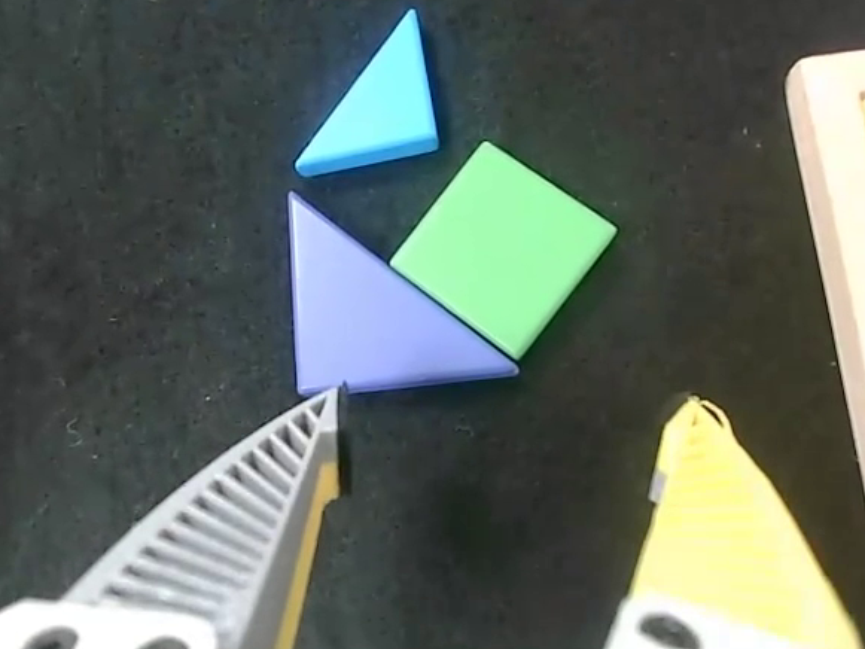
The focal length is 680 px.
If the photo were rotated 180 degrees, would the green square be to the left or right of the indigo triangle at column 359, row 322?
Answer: left
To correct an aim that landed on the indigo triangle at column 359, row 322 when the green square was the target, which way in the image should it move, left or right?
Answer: right
